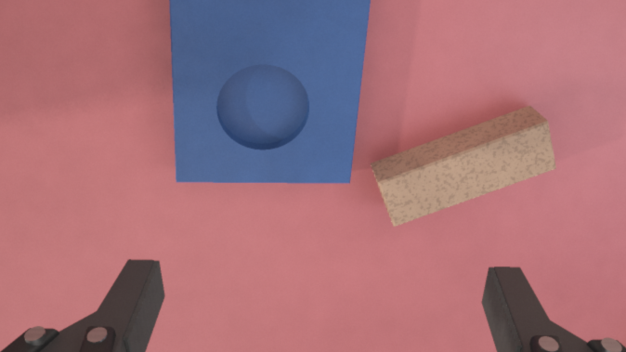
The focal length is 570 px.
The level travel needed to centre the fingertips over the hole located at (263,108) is 32 mm.
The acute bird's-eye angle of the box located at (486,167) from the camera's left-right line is 20°.
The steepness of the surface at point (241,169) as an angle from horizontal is 0°.
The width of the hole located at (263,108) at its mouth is 35 mm.
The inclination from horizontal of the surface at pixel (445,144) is 90°.
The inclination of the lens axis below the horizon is 60°.
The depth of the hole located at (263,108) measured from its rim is 5 mm.
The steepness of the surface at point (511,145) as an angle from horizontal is 0°.
